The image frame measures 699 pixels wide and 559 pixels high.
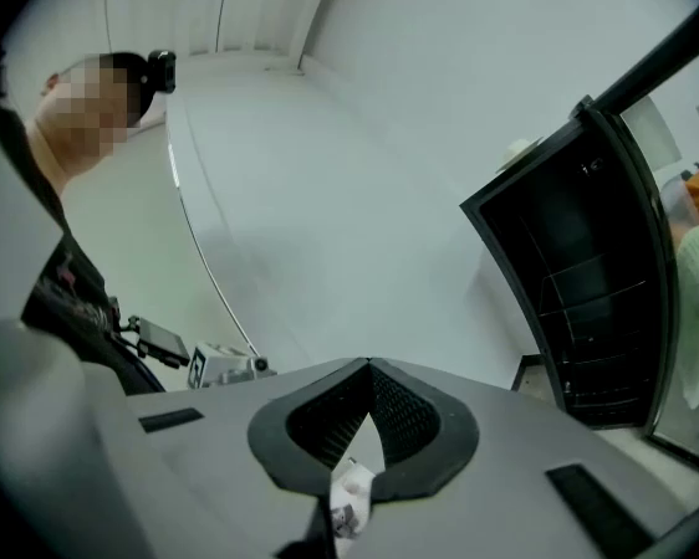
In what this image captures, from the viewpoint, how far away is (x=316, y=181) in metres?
0.711

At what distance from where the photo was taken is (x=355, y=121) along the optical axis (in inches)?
36.85

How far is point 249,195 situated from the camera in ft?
1.998

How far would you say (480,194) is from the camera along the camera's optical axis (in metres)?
0.356

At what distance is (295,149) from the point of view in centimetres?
73.2

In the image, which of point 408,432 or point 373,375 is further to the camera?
point 373,375

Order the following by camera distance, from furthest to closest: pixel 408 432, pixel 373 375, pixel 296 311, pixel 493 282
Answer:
pixel 493 282 → pixel 296 311 → pixel 373 375 → pixel 408 432

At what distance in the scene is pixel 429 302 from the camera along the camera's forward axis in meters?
0.704

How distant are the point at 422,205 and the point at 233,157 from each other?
0.893 metres

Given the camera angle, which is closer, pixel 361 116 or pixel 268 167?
pixel 268 167

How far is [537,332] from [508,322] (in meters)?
0.560

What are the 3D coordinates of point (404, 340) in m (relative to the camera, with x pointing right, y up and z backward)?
(0.192, -0.219, -0.628)

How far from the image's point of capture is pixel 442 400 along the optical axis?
0.060m

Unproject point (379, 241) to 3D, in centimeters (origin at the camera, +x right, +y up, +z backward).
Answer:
(11.8, 14.8, -71.5)

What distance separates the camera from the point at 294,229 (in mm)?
625

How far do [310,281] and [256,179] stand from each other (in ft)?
1.488

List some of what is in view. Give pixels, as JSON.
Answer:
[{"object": "fridge", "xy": [585, 292]}]

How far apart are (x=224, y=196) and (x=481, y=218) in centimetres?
81.4
